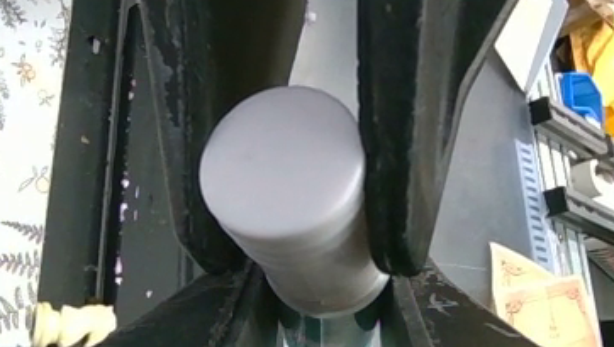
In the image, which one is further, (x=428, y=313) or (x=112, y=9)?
(x=112, y=9)

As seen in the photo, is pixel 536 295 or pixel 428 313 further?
pixel 536 295

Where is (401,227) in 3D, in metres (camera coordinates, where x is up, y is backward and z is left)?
(-0.006, -0.082, -0.011)

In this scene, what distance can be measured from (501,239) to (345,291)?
2.048 feet

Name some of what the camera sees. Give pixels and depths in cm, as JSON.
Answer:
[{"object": "glue stick", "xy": [285, 178], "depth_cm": 8.1}]

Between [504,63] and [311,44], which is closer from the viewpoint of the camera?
[311,44]

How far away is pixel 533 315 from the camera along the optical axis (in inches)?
26.53

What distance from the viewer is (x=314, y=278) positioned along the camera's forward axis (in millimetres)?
92

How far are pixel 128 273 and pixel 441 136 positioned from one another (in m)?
0.340

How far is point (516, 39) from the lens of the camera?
0.819m

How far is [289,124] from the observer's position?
0.083 metres

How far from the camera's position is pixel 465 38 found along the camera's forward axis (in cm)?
10.5

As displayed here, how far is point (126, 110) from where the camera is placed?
0.444 metres

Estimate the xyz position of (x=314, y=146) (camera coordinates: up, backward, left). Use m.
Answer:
(0.003, -0.082, -0.001)

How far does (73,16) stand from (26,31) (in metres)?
0.037

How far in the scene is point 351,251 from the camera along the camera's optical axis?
8.8 centimetres

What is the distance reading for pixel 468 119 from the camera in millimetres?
722
